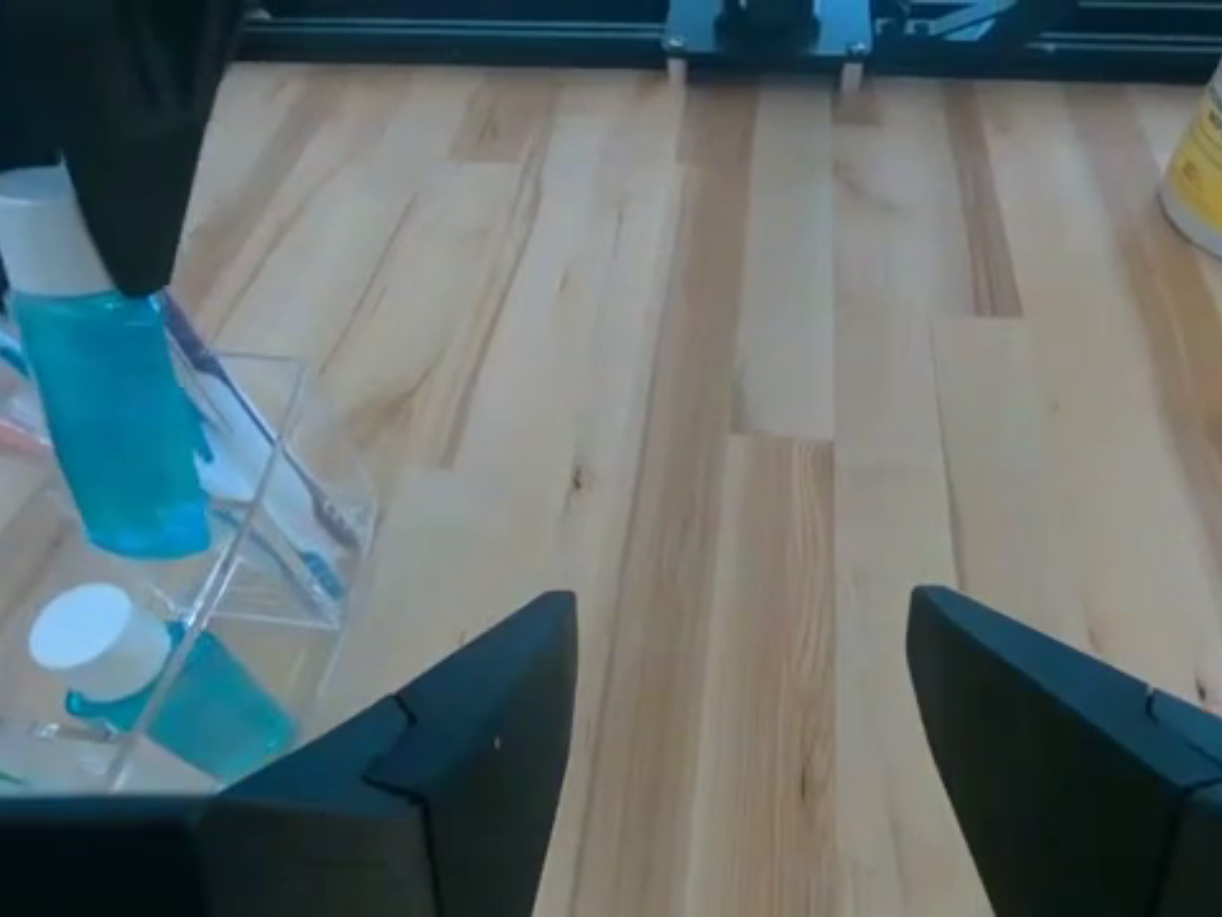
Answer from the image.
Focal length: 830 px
Input: If a spotlight crossed the photo starting at the right edge, would it light the bottle seen at <120, 416> after or before lighting the centre?
[a] before
[b] after
Output: [b]
Input: If a pan meant to centre the bottle seen at <120, 416> went the right way but far too far, which edge of the view would the bottle seen at <120, 416> drift toward, left or right?
[a] left
[b] right
Output: [b]
Input: Printing this photo line by line beginning at the top, would the white cap seen at <98, 640> start printing earlier than the bottle seen at <120, 416>?
[a] yes
[b] no
Output: [b]
Input: Which image direction, left or right, takes a centred tool away from the white cap seen at <98, 640>?
[a] right
[b] left
Output: [a]
Input: A hand reaching in from which edge of the photo is less likely to knock the white cap seen at <98, 640>, right or left?
[a] left
[b] right
Output: [b]
